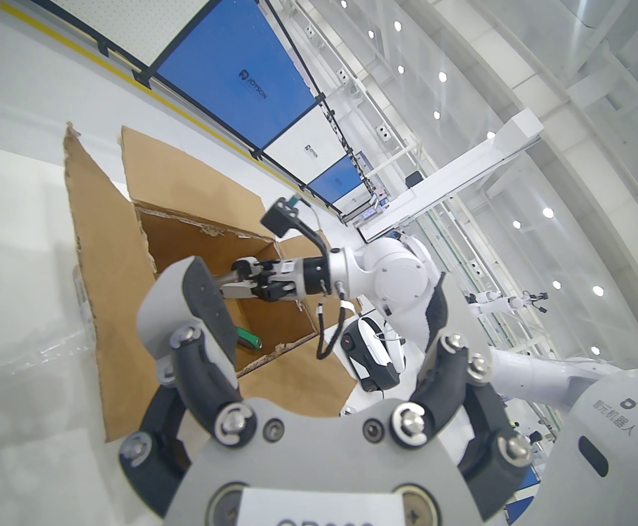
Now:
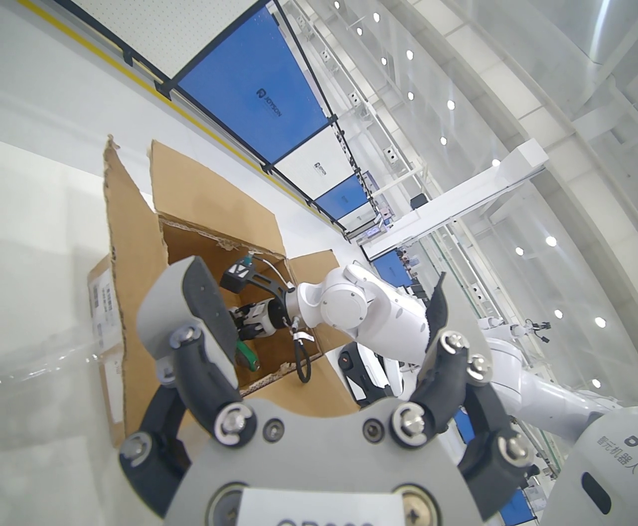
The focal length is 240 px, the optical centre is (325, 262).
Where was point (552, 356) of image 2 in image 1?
[550, 326]
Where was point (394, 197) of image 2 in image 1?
[388, 176]
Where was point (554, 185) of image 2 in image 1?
[549, 155]
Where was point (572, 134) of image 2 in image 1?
[567, 101]
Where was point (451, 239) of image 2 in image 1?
[448, 216]
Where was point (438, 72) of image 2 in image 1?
[428, 43]
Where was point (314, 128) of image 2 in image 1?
[301, 108]
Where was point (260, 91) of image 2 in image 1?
[243, 73]
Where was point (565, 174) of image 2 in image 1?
[561, 143]
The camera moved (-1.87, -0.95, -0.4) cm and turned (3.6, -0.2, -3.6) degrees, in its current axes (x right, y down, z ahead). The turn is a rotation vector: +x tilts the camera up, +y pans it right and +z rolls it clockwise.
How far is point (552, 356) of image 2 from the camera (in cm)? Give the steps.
In image 1: (550, 326)
Lens distortion: too large to triangulate
Estimated depth ≈ 562.9 cm
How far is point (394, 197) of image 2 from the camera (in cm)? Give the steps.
In image 1: (388, 176)
Lens distortion: small
With the camera's turn undone = (388, 176) rotated by (-3.6, 0.2, 3.6) degrees = (392, 197)
Shift in x = 392 − 394 = -2 px, too small to triangulate
Estimated depth ≈ 644.6 cm
